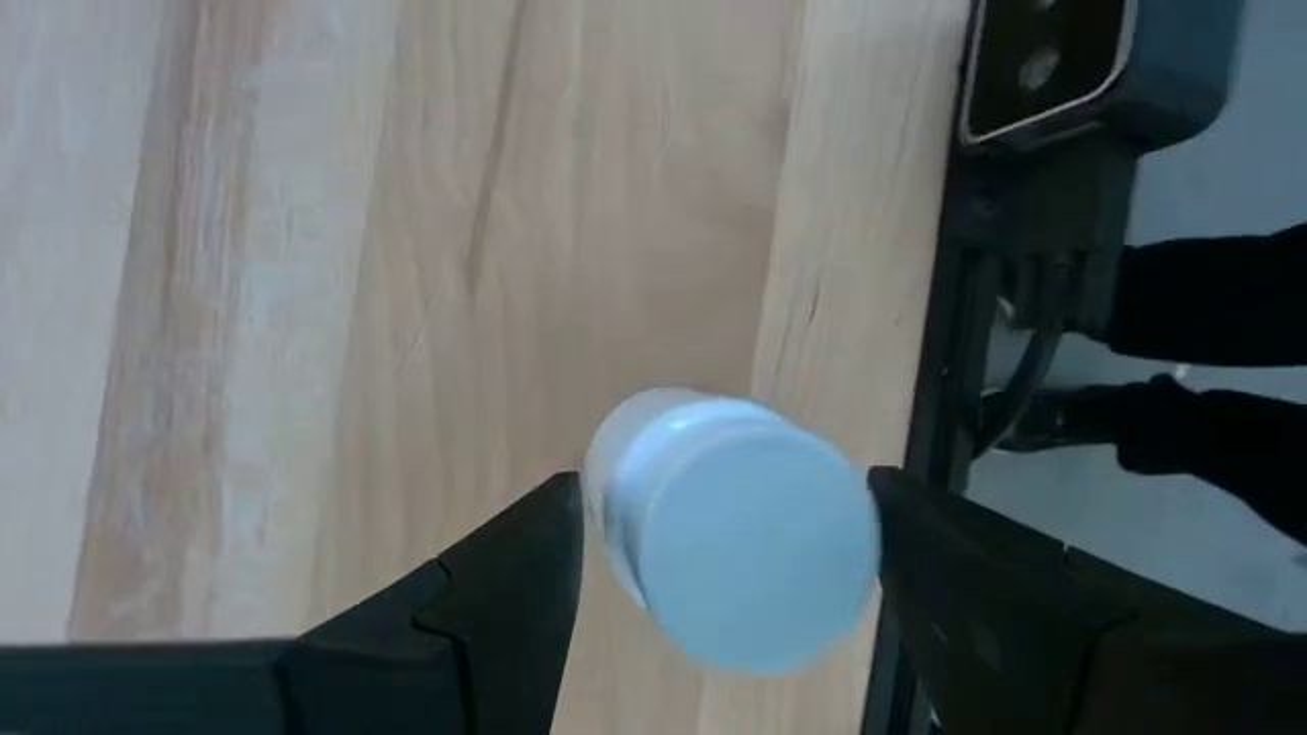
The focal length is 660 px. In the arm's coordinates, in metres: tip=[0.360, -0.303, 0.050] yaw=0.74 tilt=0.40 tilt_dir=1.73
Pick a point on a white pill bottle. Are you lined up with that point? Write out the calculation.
White pill bottle: pixel (730, 533)
Where the gripper would land: (719, 489)
Gap right in the image ≈ -0.005 m
Gap up in the image ≈ -0.002 m
Image right, in the arm's axes = (cos(yaw), sin(yaw)) = (cos(0.74), sin(0.74)) = (0.738, 0.674)
Image up, in the arm's axes = (-sin(yaw), cos(yaw)) = (-0.674, 0.738)
Move = gap right · image right + gap up · image up = -0.005 · (0.738, 0.674) + (-0.002) · (-0.674, 0.738) = (-0.002, -0.005) m
Target = tip + move = (0.360, -0.303) + (-0.002, -0.005) = (0.358, -0.308) m
Distance to move = √((-0.002)² + (-0.005)²) = 0.005 m
Lined up (within 0.02 m)? 0.005 < 0.02, so yes
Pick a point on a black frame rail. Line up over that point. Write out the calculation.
Black frame rail: pixel (1024, 307)
Where the gripper would land: (719, 489)
Gap right in the image ≈ 0.086 m
Gap up in the image ≈ 0.035 m
Image right, in the arm's axes = (cos(yaw), sin(yaw)) = (cos(0.74), sin(0.74)) = (0.738, 0.674)
Image up, in the arm's axes = (-sin(yaw), cos(yaw)) = (-0.674, 0.738)
Move = gap right · image right + gap up · image up = 0.086 · (0.738, 0.674) + 0.035 · (-0.674, 0.738) = (0.040, 0.084) m
Target = tip + move = (0.360, -0.303) + (0.040, 0.084) = (0.400, -0.219) m
Distance to move = √(0.040² + 0.084²) = 0.093 m
Lined up before the move (within 0.02 m)? 0.093 ≥ 0.02, so no
